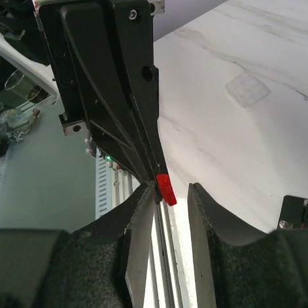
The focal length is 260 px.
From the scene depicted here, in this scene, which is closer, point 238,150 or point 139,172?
point 139,172

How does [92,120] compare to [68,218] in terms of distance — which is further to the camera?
[68,218]

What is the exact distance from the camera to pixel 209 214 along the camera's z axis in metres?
0.09

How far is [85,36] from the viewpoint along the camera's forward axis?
145 millimetres

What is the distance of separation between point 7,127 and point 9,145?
61 mm

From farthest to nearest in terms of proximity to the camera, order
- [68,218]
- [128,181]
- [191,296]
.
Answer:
[68,218] → [128,181] → [191,296]

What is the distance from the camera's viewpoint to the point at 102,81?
154mm

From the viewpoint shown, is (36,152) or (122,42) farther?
(36,152)

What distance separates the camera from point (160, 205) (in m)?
0.45

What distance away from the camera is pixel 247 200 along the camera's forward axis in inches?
14.75

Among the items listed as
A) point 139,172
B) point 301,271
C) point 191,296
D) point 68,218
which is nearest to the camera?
point 301,271

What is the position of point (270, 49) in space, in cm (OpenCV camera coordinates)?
(23.0, -20.5, 48.6)

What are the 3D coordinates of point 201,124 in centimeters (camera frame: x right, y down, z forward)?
(9.2, -5.6, 48.8)

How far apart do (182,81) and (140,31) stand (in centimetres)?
44.1

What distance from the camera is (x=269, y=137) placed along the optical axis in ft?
1.32

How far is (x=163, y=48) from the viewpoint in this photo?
673 millimetres

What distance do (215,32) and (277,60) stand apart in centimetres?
19.3

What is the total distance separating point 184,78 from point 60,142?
0.38m

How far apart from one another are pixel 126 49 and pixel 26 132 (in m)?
0.77

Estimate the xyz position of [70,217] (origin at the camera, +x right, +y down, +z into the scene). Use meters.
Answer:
(-0.176, 0.134, 0.556)

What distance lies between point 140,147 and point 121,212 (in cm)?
6.9

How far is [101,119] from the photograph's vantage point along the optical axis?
19.1cm

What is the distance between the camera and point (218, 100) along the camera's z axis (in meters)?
0.49
